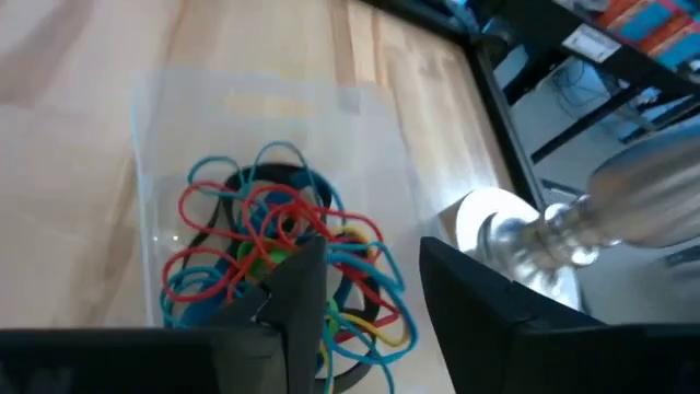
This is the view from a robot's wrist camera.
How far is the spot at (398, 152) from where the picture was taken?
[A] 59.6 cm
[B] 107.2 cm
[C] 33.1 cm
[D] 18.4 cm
C
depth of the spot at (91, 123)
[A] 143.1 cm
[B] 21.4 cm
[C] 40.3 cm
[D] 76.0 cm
B
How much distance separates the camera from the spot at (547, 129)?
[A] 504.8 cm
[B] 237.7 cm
B
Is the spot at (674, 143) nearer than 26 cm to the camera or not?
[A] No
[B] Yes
B
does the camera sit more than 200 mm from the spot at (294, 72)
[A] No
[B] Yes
B
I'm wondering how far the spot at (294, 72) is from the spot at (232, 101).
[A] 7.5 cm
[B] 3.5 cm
A
